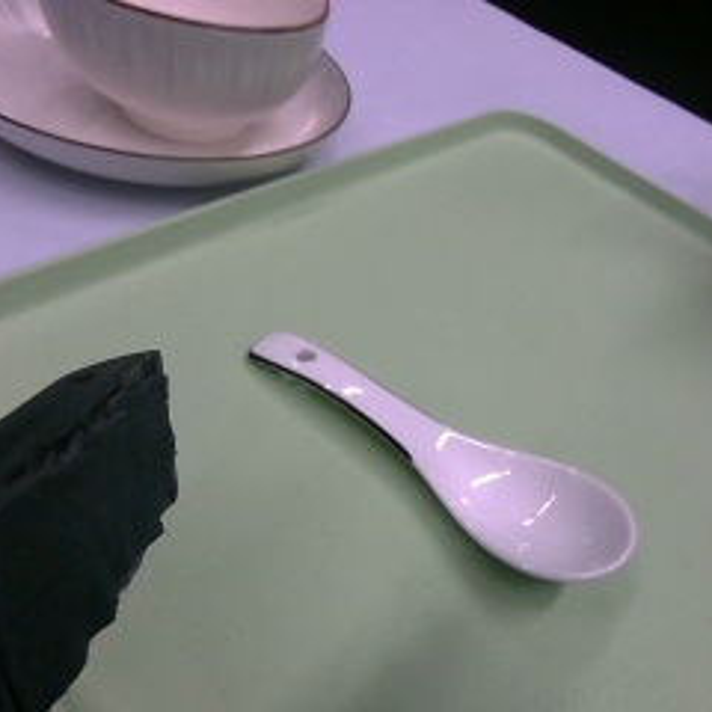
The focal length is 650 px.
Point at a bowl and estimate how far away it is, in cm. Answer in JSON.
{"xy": [197, 63], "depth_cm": 24.0}
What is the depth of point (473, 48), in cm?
50.7
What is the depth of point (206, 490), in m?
0.181
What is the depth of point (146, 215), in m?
0.260
